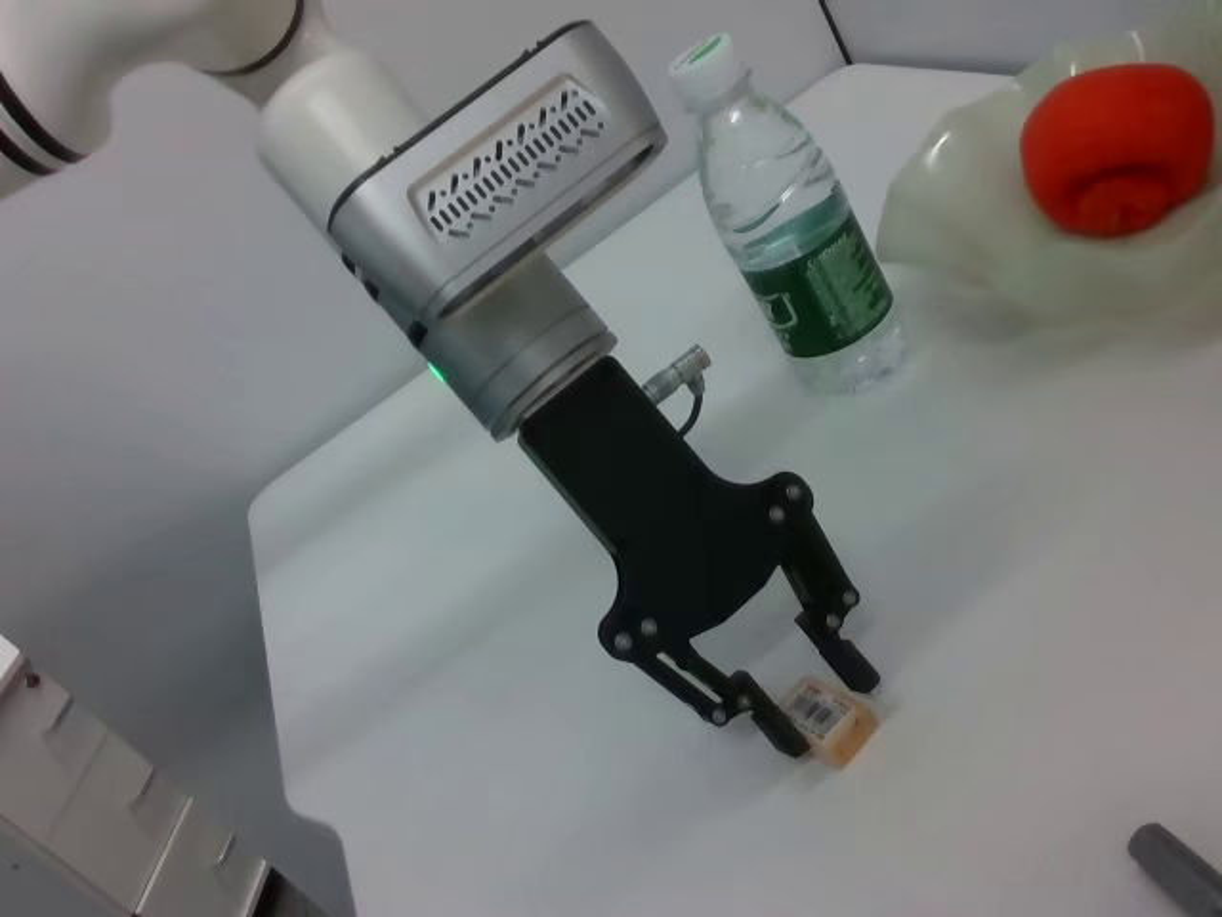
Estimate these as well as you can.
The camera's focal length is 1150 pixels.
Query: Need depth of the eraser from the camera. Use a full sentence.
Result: Looking through the camera, the eraser is about 40.3 cm away.
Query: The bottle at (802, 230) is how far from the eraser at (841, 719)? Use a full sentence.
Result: The straight-line distance between the eraser and the bottle is 23.5 cm.
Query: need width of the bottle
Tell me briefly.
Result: The bottle is approximately 6.0 cm in width.
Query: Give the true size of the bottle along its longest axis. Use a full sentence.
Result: The estimate for the length of the bottle is 18.1 cm.
